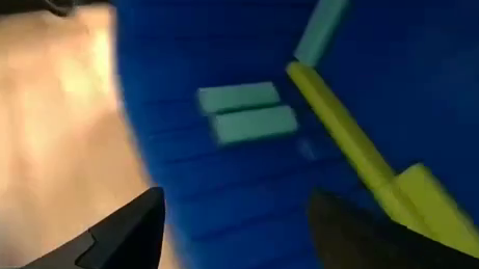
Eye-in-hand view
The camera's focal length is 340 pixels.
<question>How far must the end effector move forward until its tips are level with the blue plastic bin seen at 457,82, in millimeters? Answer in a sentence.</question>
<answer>Measured along the approach axis, the fingertips are short of the blue plastic bin seen at 457,82 by 139 mm.</answer>
